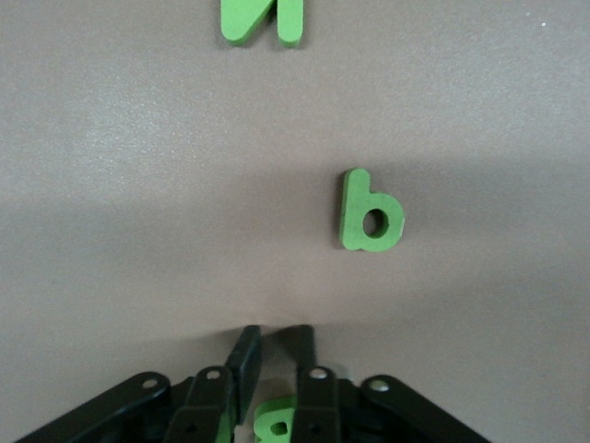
[request] How far left/right must the TCP travel to sit in line with the small green letter at (359,200)?
[reply] right by 35 mm
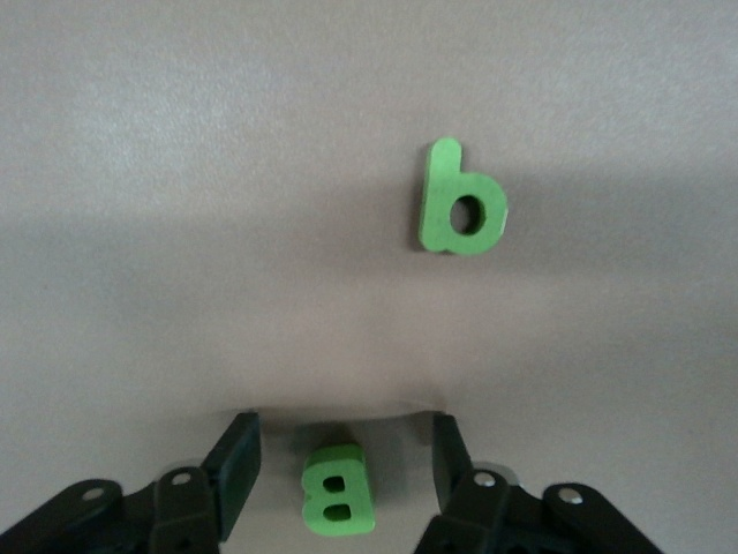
[request] How far left/right must the TCP travel to sit in line with the small green letter at (450,185)?
[reply] right by 32 mm
